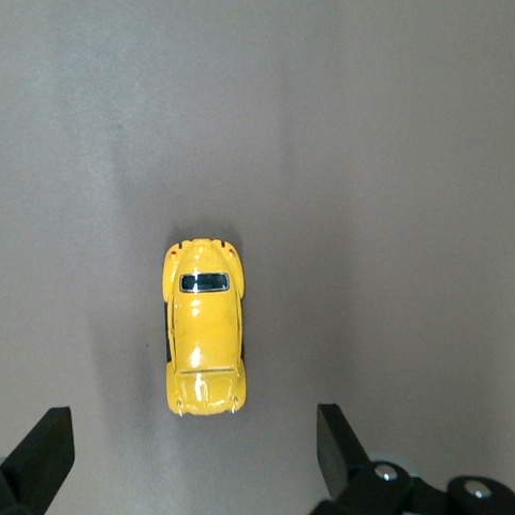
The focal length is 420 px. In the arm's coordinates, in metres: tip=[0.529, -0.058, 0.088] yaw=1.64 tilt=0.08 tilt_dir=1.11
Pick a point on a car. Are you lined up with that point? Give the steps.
Car: pixel (203, 341)
Where the gripper would land: (194, 354)
Offset right in the picture ~ 0.004 m
Offset up in the picture ~ 0.007 m
Picture right, in the arm's axes = (cos(yaw), sin(yaw)) = (cos(1.64), sin(1.64)) = (-0.069, 0.998)
Picture up, in the arm's axes = (-sin(yaw), cos(yaw)) = (-0.998, -0.069)
Move = offset right * picture right + offset up * picture up = 0.004 * (-0.069, 0.998) + 0.007 * (-0.998, -0.069) = (-0.007, 0.004) m
New position = tip + move = (0.529, -0.058) + (-0.007, 0.004) = (0.522, -0.054) m
Distance to move = sqrt((-0.007)**2 + 0.004**2) = 0.008 m
Lined up (within 0.02 m)? 0.008 < 0.02, so yes
